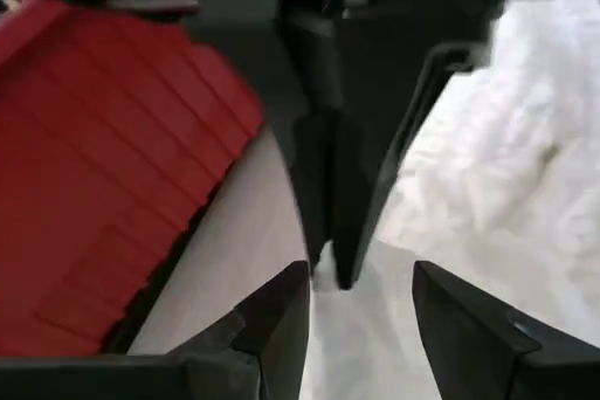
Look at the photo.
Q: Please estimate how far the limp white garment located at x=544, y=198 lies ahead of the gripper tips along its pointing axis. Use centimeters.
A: ~12.7cm
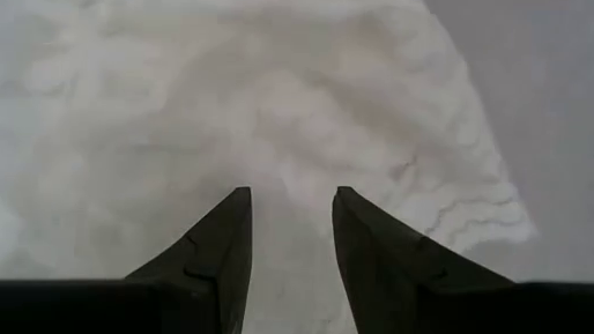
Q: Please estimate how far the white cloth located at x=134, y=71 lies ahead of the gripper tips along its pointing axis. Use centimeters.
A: ~4.5cm
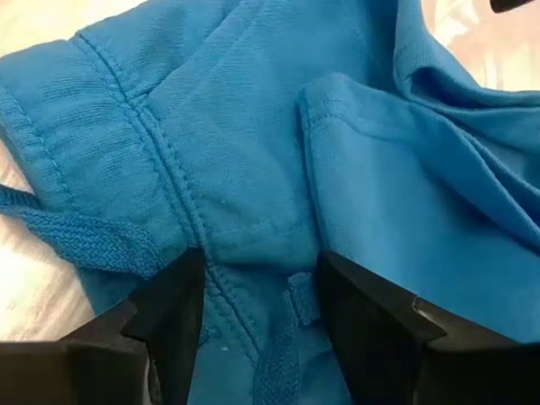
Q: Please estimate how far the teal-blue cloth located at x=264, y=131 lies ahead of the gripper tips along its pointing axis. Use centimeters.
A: ~3.2cm
